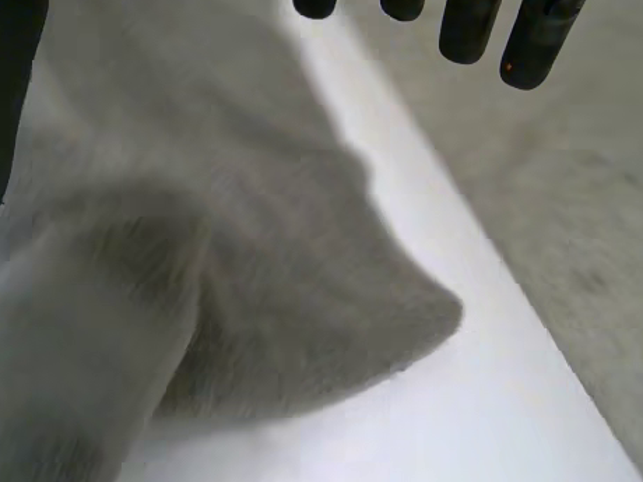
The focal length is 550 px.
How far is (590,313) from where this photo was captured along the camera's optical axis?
633mm

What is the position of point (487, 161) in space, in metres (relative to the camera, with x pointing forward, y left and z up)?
(0.712, -0.212, 0.103)

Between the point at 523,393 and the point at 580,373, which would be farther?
the point at 580,373

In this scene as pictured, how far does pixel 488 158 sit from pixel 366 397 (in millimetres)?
471

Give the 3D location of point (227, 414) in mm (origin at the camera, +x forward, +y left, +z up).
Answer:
(247, 42, -77)

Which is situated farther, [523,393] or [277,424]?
[523,393]

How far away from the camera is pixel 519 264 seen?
26.85 inches

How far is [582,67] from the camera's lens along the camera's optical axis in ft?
2.118

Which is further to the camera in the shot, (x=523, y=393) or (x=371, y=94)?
(x=371, y=94)

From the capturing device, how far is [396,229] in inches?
19.42

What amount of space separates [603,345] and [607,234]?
0.405 feet

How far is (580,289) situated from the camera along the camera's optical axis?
64.0 centimetres

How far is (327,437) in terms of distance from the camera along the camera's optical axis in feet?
0.931

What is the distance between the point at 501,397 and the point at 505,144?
0.357 m

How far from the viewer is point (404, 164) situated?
0.617 metres

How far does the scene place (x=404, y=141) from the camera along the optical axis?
0.670m

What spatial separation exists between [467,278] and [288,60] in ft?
0.912
